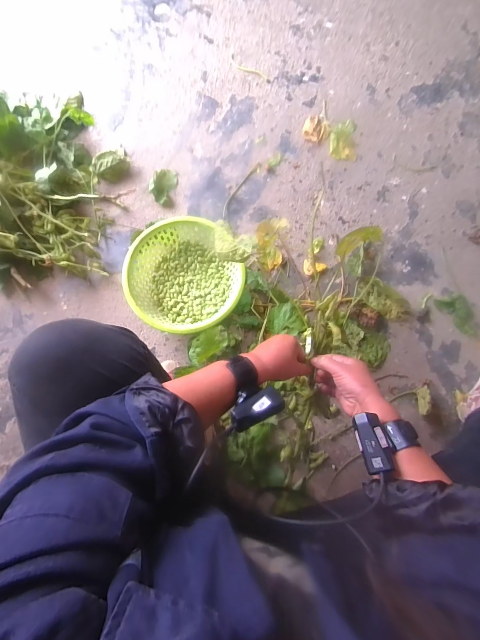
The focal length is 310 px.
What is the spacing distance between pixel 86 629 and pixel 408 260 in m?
0.94

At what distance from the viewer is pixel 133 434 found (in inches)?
12.73

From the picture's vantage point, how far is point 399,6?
3.402ft

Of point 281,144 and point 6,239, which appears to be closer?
point 6,239

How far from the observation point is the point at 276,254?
0.84 metres

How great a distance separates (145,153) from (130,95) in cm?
21.0

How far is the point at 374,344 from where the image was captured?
2.636 feet

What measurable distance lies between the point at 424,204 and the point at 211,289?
654 mm

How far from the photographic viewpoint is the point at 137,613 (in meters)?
0.18

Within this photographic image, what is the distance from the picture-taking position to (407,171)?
0.90 metres

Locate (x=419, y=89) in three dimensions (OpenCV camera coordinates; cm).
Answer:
(55.5, -71.2, 96.9)

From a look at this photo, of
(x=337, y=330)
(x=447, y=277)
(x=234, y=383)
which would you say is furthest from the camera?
(x=447, y=277)

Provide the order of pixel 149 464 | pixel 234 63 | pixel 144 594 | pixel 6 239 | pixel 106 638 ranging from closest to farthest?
pixel 106 638, pixel 144 594, pixel 149 464, pixel 6 239, pixel 234 63

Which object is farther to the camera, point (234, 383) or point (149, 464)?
point (234, 383)

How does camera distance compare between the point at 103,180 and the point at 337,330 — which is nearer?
the point at 337,330

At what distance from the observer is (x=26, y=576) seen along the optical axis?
0.586 feet

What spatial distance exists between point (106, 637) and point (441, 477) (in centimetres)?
37.0

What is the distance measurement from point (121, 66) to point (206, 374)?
42.43 inches

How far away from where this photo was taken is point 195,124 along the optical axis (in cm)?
93.5

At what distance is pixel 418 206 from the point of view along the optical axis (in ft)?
2.90

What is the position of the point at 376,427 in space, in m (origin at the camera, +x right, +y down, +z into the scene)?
(0.174, 0.137, 0.400)

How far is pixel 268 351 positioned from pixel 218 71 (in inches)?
37.95

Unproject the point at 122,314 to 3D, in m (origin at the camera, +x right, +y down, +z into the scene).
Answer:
(-0.304, -0.015, 0.808)
